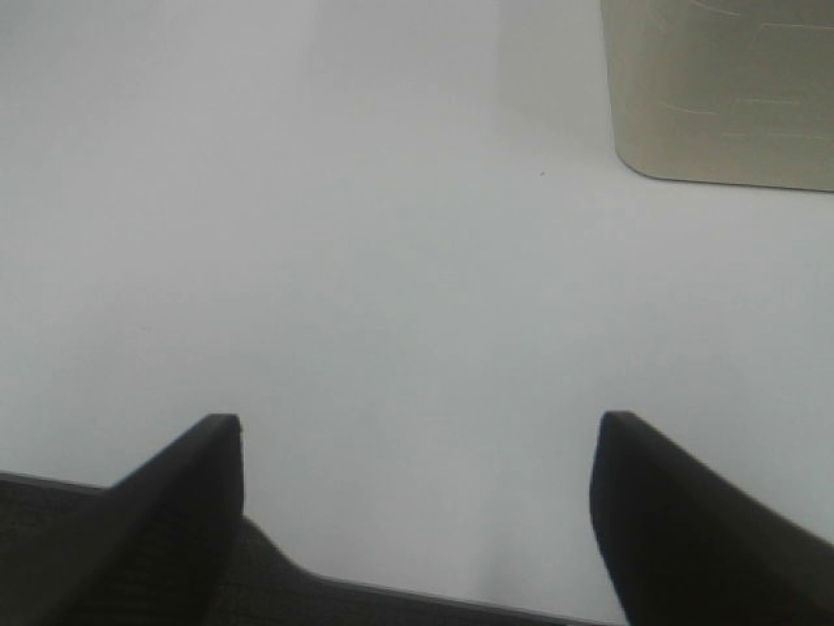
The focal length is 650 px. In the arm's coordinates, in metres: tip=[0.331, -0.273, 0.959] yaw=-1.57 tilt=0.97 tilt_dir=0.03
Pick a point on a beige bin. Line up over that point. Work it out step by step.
Beige bin: pixel (717, 91)
Where the gripper would land: below the picture
Gap right in the picture ≈ 0.174 m
Gap up in the picture ≈ 0.271 m
Picture right, in the arm's axes = (cos(yaw), sin(yaw)) = (cos(-1.57), sin(-1.57)) = (0.001, -1.000)
Picture up, in the arm's axes = (-sin(yaw), cos(yaw)) = (1.000, 0.001)
Move = gap right × picture right + gap up × picture up = 0.174 × (0.001, -1.000) + 0.271 × (1.000, 0.001) = (0.271, -0.174) m
New position = tip + move = (0.331, -0.273) + (0.271, -0.174) = (0.602, -0.447) m
Length of the move = √(0.271² + (-0.174)²) = 0.322 m
Lined up to begin with (within 0.02 m)? 0.322 ≥ 0.02, so no
